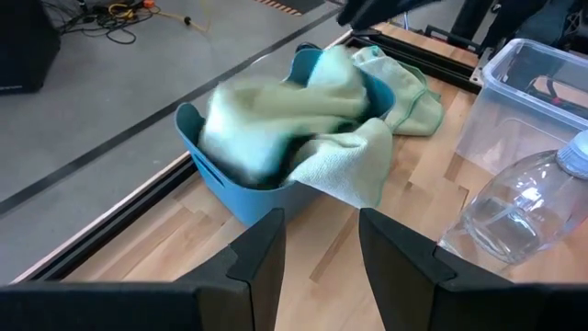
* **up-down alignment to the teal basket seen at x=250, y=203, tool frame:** 9 centimeters down
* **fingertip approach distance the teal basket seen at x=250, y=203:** 20 centimeters
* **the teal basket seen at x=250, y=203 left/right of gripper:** left
